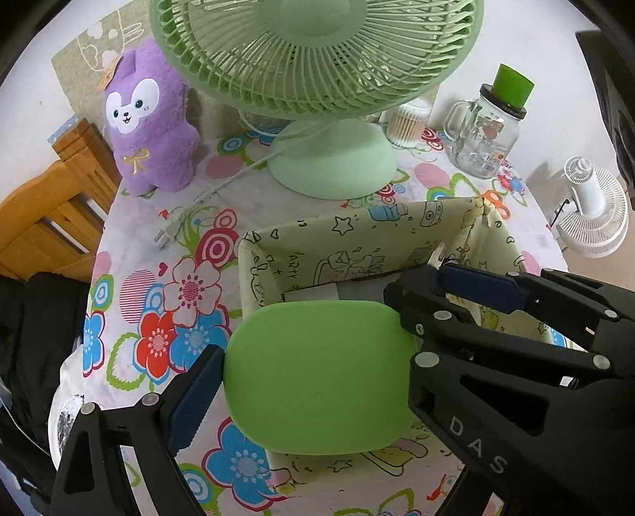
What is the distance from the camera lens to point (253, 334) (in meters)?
0.11

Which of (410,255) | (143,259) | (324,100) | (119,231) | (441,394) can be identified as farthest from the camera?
(119,231)

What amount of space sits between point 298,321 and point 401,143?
33.6 centimetres

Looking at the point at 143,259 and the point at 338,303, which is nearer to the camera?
the point at 338,303

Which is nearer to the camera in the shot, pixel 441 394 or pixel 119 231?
pixel 441 394

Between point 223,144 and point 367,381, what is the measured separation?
1.238ft

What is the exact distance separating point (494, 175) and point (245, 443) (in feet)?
1.54

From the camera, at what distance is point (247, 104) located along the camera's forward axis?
163 mm

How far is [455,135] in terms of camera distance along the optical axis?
1.012ft

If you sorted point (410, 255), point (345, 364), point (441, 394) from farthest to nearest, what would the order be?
point (410, 255) > point (345, 364) > point (441, 394)

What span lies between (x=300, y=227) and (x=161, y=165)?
0.24 metres

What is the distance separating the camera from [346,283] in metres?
0.23

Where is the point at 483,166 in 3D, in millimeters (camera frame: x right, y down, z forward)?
(242, -141, 293)

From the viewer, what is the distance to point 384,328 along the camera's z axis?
10.5 centimetres

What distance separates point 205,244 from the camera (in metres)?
0.26

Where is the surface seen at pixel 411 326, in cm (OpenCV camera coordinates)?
(4.0, 2.8, 9.7)

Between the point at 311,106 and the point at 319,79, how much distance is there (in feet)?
0.11

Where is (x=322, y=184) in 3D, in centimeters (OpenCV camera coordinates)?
(0.5, -8.5, 28.4)

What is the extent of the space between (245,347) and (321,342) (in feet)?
0.11

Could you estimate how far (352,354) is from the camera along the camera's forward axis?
0.330ft

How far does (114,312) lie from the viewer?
0.710 ft

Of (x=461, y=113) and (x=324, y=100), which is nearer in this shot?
(x=324, y=100)

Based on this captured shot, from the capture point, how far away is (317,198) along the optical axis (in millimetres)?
287
